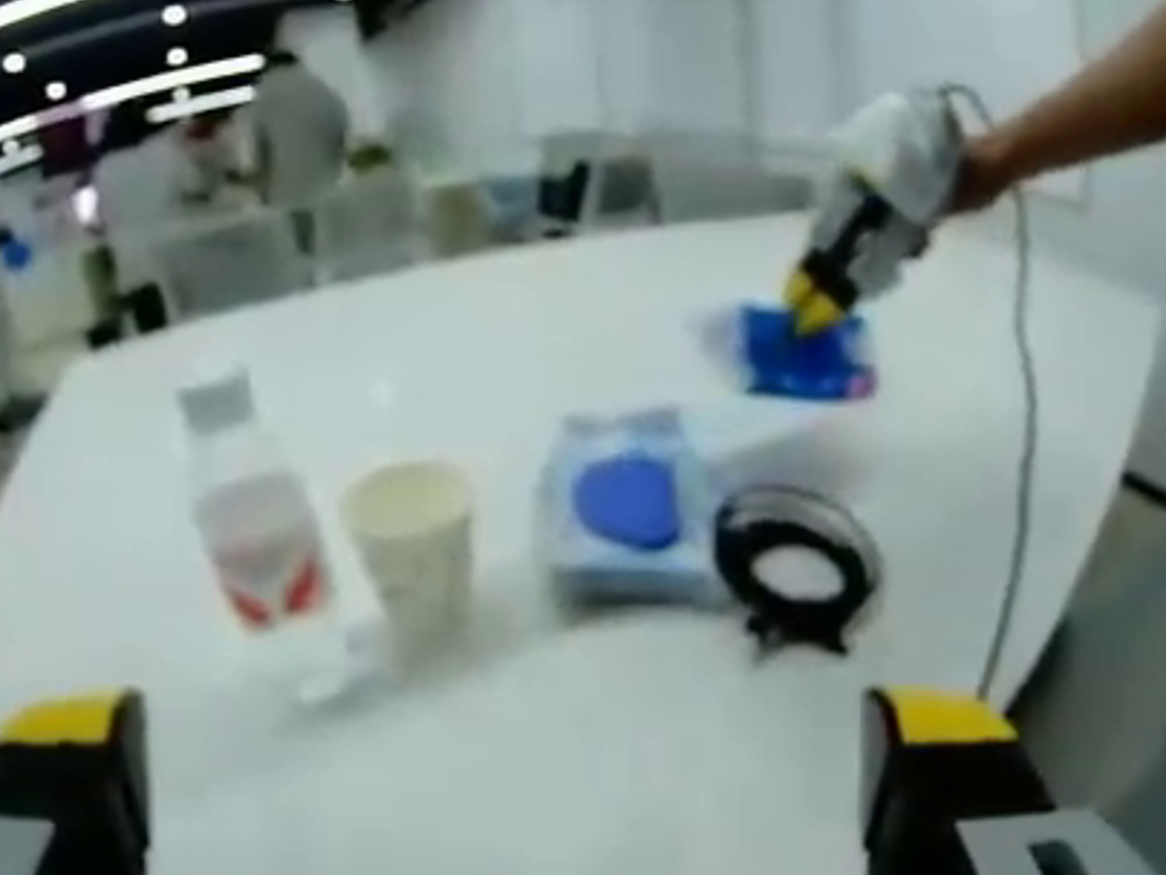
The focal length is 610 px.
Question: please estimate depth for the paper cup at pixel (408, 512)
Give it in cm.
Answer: Its depth is about 30.8 centimeters.

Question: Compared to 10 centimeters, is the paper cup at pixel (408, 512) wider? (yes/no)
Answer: no

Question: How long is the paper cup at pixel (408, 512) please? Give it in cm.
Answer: around 9.7 centimeters

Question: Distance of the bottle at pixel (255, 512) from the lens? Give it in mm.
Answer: That's 241 millimeters.

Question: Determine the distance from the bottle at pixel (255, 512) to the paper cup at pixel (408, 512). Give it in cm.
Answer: My estimate is 8.7 centimeters.

